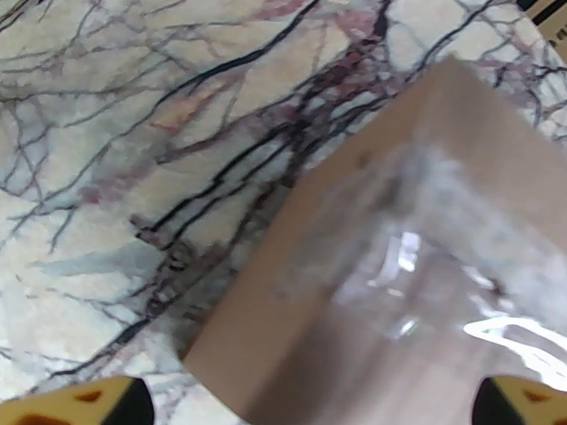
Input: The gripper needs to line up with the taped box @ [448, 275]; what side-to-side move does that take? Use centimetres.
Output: 4.2 cm to the right
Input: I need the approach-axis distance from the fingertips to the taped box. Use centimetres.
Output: roughly 3.6 cm
